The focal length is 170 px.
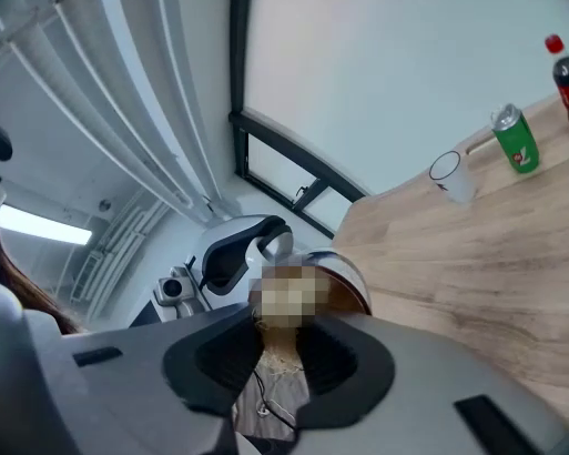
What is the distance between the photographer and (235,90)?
34.67 inches

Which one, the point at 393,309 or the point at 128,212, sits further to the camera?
the point at 128,212

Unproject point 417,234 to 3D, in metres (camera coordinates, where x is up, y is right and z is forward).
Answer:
(-0.021, 0.333, 0.360)

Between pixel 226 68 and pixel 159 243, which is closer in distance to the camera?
pixel 226 68

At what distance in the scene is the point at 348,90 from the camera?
0.616 m

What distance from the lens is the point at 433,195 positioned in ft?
1.189

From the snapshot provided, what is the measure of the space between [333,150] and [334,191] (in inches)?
14.24

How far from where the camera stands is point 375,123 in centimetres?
69.4

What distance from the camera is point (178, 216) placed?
2549 mm

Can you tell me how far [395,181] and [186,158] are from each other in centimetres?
158.7

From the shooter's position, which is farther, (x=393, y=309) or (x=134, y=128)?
(x=134, y=128)

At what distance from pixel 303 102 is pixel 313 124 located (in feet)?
0.496

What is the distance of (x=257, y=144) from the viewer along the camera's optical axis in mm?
1328

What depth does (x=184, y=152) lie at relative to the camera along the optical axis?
3.817ft

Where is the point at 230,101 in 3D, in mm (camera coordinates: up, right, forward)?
(888, -381, 976)

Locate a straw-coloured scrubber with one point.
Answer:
(280, 345)

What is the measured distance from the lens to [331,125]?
2.808 ft

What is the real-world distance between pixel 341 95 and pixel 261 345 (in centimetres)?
95.4
